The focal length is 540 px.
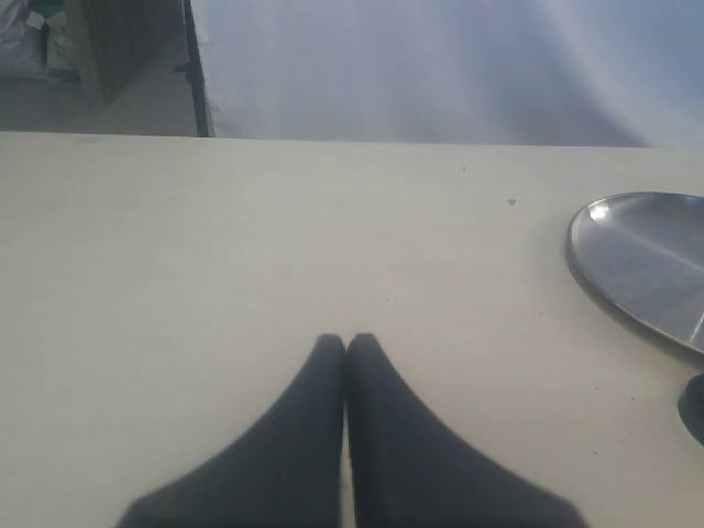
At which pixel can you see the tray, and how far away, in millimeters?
(645, 257), 475 millimeters

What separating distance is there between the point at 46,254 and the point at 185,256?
0.374 feet

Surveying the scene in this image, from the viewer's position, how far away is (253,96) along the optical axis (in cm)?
78.2

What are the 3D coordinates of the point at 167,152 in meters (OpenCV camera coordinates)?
(-0.212, -0.101, 0.631)

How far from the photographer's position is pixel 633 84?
0.77m

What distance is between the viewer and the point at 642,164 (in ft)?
2.19

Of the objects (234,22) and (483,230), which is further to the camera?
(234,22)

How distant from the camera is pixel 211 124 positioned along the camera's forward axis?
80.5cm

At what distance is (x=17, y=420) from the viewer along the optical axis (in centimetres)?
32.1

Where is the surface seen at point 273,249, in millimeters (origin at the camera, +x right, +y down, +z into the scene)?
(-67, 8, 474)

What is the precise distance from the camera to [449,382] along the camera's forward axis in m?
0.35

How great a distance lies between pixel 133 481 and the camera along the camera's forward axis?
0.29 meters

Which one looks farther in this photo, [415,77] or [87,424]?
[415,77]

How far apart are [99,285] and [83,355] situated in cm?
7.7

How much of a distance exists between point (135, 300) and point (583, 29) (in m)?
0.67

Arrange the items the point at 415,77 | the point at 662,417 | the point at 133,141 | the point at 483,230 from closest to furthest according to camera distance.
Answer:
the point at 662,417 → the point at 483,230 → the point at 133,141 → the point at 415,77

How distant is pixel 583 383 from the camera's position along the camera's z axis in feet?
1.17

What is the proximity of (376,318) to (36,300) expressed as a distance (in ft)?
0.83
